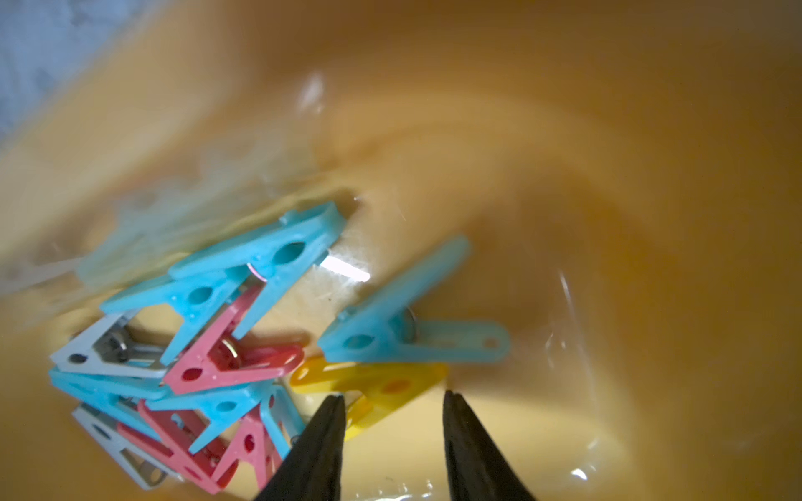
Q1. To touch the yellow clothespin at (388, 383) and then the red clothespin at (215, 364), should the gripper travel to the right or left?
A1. left

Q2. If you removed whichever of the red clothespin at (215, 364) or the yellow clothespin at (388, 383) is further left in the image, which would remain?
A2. the yellow clothespin

